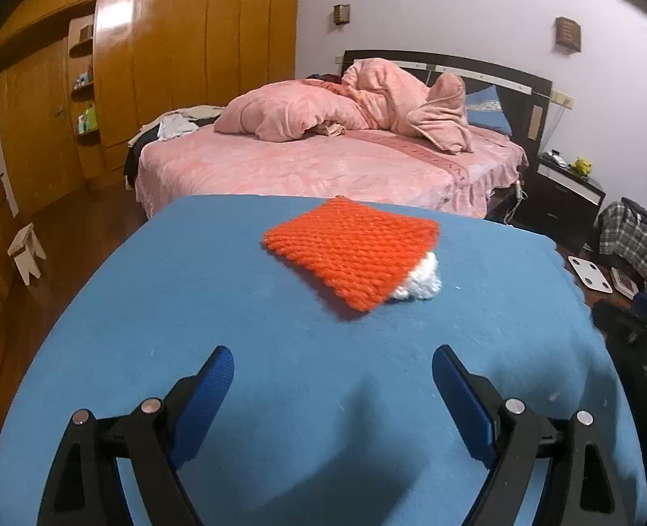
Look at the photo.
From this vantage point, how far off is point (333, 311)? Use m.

~0.214 meters

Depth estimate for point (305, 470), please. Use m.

~0.118 meters

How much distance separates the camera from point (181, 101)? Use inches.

~86.3 inches

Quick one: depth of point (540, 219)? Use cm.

~134.5 centimeters

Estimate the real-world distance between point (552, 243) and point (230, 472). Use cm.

~47.7 centimeters

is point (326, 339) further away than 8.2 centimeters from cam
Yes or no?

yes

